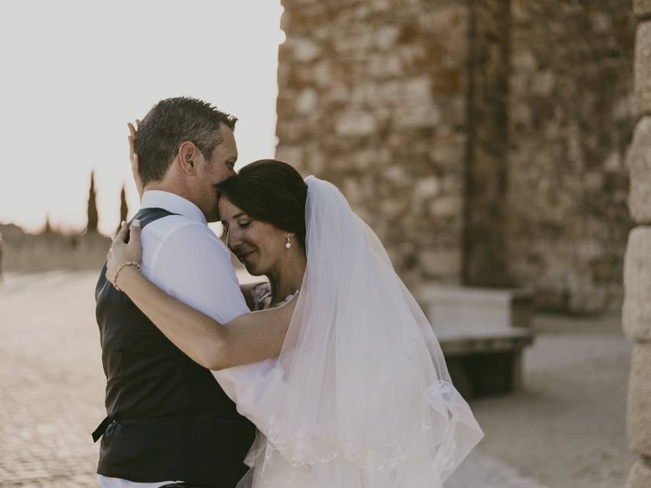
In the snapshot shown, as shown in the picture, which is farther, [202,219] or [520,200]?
[520,200]

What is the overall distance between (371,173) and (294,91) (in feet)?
4.32

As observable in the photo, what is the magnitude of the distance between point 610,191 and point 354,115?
503 cm

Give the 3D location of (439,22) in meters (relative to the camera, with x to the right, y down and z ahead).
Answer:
(1.23, -2.40, 8.02)

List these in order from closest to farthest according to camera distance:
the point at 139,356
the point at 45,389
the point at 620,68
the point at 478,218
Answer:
1. the point at 139,356
2. the point at 45,389
3. the point at 478,218
4. the point at 620,68

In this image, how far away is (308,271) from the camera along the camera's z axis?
6.55 ft

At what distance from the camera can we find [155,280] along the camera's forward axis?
177 centimetres

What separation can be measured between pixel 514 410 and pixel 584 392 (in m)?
1.04

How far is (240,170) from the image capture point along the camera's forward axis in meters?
1.97

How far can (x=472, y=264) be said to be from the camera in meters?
8.35

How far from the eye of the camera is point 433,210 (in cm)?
816

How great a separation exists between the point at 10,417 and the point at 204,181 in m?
4.61

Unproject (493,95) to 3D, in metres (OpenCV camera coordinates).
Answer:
(2.00, -1.77, 8.84)

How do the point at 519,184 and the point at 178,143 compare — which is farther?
the point at 519,184

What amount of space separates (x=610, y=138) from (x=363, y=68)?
503cm

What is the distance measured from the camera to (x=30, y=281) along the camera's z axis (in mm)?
21369

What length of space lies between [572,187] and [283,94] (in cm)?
527

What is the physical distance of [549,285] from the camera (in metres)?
11.6

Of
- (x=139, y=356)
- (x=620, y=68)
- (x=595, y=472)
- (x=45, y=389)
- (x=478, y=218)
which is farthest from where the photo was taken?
(x=620, y=68)

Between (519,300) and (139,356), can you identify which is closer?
(139,356)

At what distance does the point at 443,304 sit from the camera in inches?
317

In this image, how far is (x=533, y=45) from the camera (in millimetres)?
11610

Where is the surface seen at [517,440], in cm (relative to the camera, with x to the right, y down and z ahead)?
(129, 132, 500)
